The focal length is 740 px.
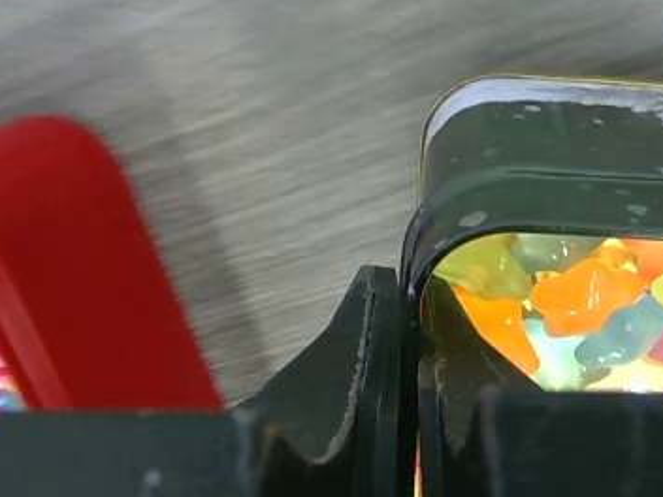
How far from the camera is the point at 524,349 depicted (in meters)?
0.165

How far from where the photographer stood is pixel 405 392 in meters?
0.106

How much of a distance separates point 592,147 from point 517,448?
10.3cm

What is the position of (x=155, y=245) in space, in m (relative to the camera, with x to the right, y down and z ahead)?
(-0.046, -0.001, 0.201)

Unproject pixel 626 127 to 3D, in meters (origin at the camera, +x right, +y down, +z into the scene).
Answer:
(0.055, -0.023, 0.132)

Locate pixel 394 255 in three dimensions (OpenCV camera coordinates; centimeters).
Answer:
(1.6, 0.1, 18.5)

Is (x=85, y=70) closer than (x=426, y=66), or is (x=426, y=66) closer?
(x=426, y=66)

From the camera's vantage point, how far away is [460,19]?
15.8cm

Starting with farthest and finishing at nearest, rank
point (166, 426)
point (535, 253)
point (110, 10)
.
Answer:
point (110, 10), point (535, 253), point (166, 426)

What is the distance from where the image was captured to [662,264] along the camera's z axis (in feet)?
0.500

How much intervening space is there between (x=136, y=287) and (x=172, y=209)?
2.1 centimetres

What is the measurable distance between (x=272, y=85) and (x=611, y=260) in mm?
87

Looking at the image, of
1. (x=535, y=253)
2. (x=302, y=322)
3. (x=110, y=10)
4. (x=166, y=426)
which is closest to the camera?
(x=166, y=426)

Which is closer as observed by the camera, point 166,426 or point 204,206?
point 166,426

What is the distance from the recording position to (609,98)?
0.464 feet

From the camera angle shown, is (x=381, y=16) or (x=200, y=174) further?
(x=200, y=174)

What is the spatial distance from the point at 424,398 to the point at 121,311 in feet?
0.376

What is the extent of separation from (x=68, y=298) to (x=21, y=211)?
21 mm

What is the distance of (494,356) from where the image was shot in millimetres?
98

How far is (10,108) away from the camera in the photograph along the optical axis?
19.7 centimetres

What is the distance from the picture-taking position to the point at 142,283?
0.193 meters

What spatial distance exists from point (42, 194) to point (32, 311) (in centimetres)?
2.6

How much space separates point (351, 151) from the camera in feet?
0.581
